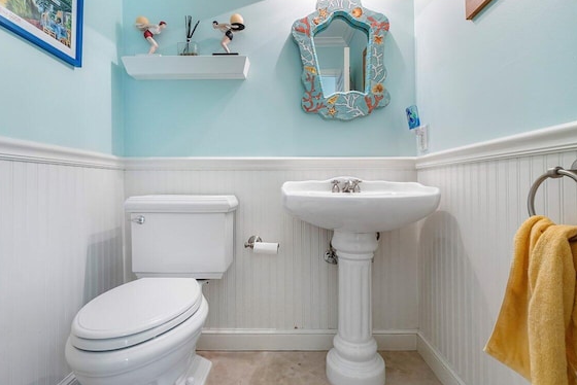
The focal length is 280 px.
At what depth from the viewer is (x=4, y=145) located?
0.84 m

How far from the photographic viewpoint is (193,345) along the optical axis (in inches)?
33.1

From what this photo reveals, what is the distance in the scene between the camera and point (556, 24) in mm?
664

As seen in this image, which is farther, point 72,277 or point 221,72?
point 221,72

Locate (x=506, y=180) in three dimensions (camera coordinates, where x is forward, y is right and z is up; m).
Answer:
(0.81, 0.64, 0.03)

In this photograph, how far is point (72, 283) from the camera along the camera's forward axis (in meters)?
1.09

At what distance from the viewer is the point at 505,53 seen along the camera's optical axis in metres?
0.82

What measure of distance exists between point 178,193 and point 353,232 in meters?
0.89

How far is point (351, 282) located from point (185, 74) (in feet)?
4.05

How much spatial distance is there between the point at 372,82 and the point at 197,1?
0.99m

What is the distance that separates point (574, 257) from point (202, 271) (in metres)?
1.16

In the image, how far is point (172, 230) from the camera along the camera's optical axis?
3.88ft

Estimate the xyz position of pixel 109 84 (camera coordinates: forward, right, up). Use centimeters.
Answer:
(134, -86, 52)

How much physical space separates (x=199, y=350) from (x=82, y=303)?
1.90ft

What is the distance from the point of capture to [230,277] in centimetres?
140

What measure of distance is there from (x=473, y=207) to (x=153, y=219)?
4.07 ft

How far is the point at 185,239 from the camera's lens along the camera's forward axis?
1.18 metres

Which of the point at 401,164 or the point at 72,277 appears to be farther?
the point at 401,164

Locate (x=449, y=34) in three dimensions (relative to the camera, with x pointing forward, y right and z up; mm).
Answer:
(1104, 649, 635)

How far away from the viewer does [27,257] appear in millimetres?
911
